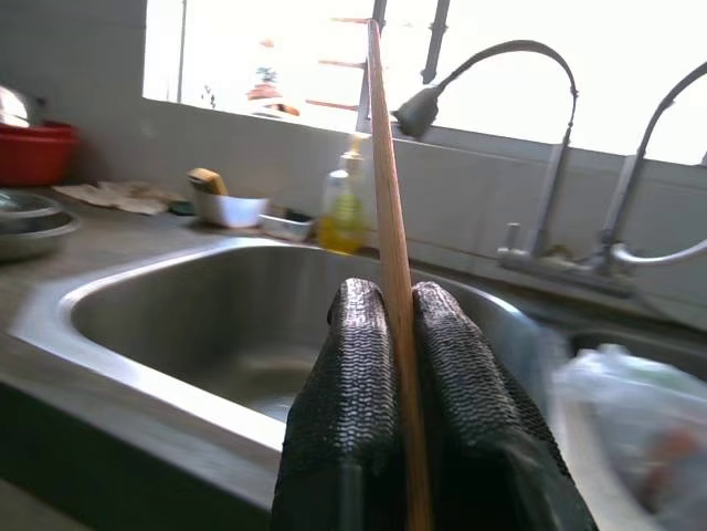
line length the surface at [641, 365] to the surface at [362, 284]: 33.7 centimetres
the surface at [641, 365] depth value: 33.7 centimetres
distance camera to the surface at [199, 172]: 73.6 centimetres
